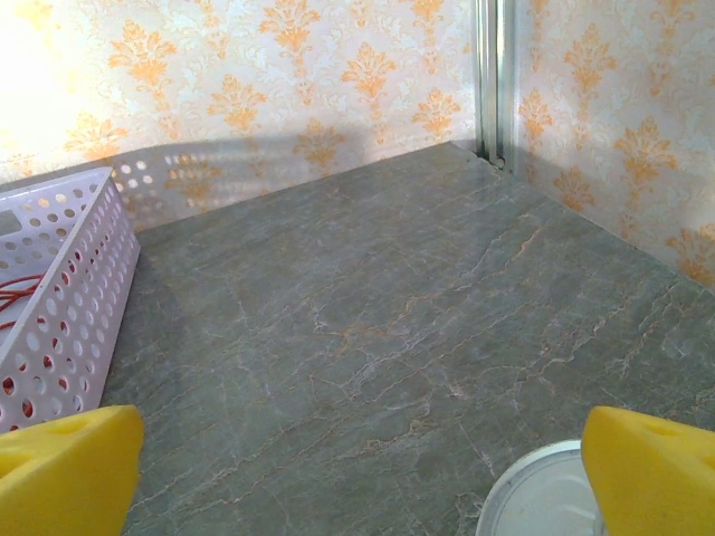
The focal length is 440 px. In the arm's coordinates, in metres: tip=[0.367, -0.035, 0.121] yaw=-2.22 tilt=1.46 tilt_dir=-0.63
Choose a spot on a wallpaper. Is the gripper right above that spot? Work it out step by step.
Wallpaper: pixel (615, 112)
Going straight down, the gripper lands: below the image
Gap right in the image ~ 0.206 m
Gap up in the image ~ 0.313 m
Image right, in the arm's axes = (cos(yaw), sin(yaw)) = (cos(-2.22), sin(-2.22)) = (-0.605, -0.797)
Image up, in the arm's axes = (-sin(yaw), cos(yaw)) = (0.797, -0.605)
Move = gap right * image right + gap up * image up = 0.206 * (-0.605, -0.797) + 0.313 * (0.797, -0.605) = (0.125, -0.354) m
New position = tip + move = (0.367, -0.035) + (0.125, -0.354) = (0.492, -0.389) m
Length of the move = sqrt(0.125**2 + (-0.354)**2) = 0.375 m
Lined up (within 0.02 m)? 0.375 >= 0.02, so no
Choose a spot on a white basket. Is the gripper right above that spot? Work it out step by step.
White basket: pixel (85, 267)
Going straight down, the gripper lands: below the image
Gap right in the image ~ -0.190 m
Gap up in the image ~ 0.176 m
Image right, in the arm's axes = (cos(yaw), sin(yaw)) = (cos(-2.22), sin(-2.22)) = (-0.605, -0.797)
Image up, in the arm's axes = (-sin(yaw), cos(yaw)) = (0.797, -0.605)
Move = gap right * image right + gap up * image up = -0.190 * (-0.605, -0.797) + 0.176 * (0.797, -0.605) = (0.255, 0.045) m
New position = tip + move = (0.367, -0.035) + (0.255, 0.045) = (0.622, 0.010) m
Length of the move = sqrt(0.255**2 + 0.045**2) = 0.259 m
Lined up (within 0.02 m)? 0.259 >= 0.02, so no
